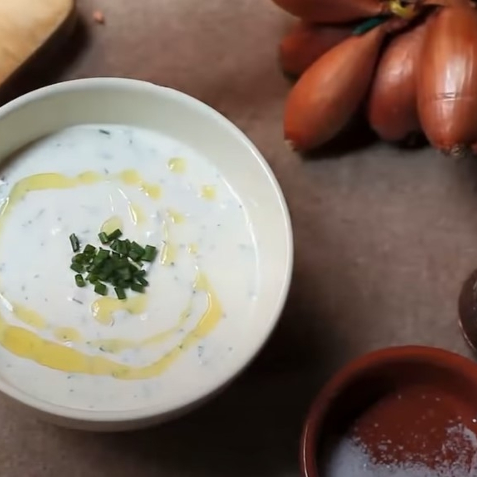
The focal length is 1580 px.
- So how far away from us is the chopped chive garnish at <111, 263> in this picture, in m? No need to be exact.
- 0.69 meters
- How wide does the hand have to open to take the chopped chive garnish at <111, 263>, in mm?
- 35 millimeters
